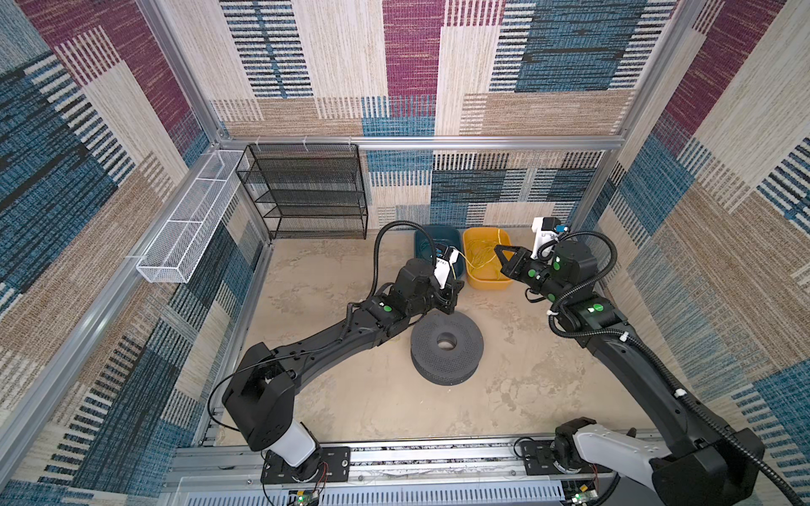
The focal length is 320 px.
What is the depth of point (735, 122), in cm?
65.2
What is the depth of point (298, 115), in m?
0.919
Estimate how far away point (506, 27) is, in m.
0.765
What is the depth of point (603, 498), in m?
0.698
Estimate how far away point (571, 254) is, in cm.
54.6
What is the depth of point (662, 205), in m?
0.843
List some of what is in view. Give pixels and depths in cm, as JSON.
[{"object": "black wire shelf rack", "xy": [298, 190], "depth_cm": 112.2}, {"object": "aluminium base rail", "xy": [461, 472], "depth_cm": 73.3}]
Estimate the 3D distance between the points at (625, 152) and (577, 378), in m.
0.702
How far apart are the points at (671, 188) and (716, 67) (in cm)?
26.3
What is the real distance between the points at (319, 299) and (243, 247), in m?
0.337
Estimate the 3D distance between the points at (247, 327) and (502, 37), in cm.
107.2
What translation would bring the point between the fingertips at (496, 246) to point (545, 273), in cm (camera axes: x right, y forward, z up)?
6.4, -11.6, -5.8
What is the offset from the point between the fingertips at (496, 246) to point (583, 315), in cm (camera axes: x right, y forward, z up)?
8.3, -21.8, -12.3
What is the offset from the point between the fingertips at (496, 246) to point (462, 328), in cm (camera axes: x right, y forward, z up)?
-5.5, 15.2, -22.2
